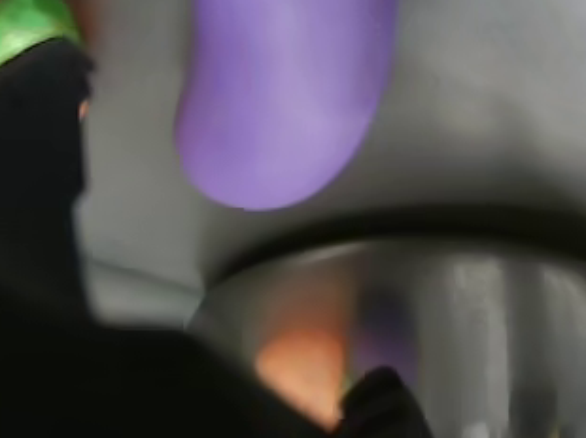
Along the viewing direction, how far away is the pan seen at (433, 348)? Somewhere near 239 mm.
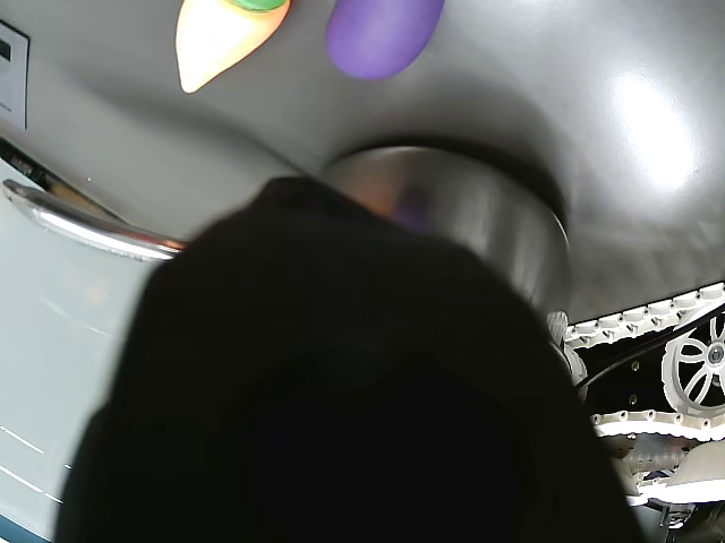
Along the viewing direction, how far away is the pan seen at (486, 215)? Somewhere near 238 mm.
